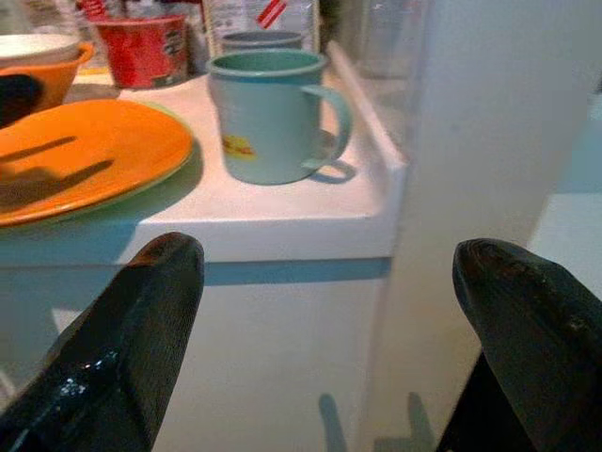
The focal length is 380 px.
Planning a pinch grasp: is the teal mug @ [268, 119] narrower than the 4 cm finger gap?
no
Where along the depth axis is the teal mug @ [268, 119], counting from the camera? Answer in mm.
249
